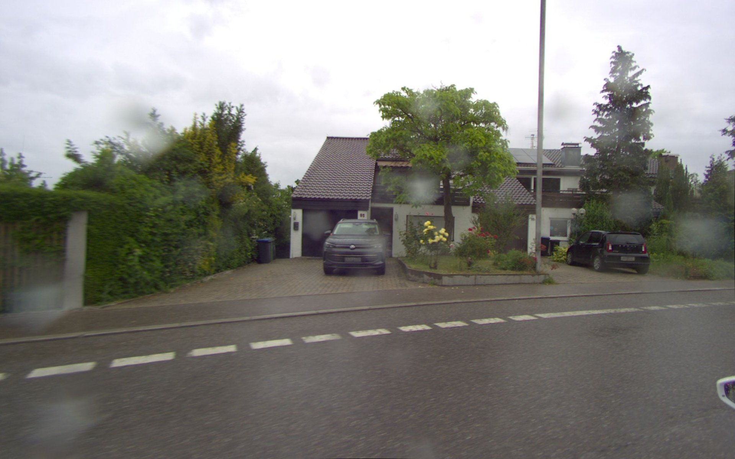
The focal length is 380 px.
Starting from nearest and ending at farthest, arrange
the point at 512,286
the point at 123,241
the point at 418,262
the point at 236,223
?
the point at 123,241 → the point at 512,286 → the point at 418,262 → the point at 236,223

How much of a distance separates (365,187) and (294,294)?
10557 millimetres

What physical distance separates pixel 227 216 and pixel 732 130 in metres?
29.0

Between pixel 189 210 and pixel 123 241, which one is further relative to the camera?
pixel 189 210

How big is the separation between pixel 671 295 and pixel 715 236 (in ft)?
26.3

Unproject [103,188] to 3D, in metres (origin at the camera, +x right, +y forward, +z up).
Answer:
(-4.83, 6.84, 0.76)

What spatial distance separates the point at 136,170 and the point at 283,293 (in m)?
4.71

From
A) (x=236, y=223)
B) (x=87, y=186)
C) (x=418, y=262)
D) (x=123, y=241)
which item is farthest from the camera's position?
(x=236, y=223)

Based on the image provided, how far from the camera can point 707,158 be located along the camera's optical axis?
2148 cm

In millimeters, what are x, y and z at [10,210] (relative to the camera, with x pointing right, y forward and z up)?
(-5555, 5821, 327)

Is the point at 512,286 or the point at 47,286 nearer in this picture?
the point at 47,286

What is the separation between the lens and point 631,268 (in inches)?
530

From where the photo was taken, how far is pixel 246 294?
718 cm

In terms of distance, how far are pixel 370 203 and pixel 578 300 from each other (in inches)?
532

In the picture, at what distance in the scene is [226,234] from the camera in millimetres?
12788

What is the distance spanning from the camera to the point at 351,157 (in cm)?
2154

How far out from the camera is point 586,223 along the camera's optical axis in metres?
19.2

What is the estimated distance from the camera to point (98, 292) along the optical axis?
6.62 meters

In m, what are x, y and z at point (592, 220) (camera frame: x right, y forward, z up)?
(11.25, 19.05, 0.57)

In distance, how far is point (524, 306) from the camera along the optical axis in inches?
276

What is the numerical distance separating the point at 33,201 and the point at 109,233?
3.87 ft

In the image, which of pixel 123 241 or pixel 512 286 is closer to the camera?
pixel 123 241

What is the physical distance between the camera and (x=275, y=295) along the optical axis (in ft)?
23.4
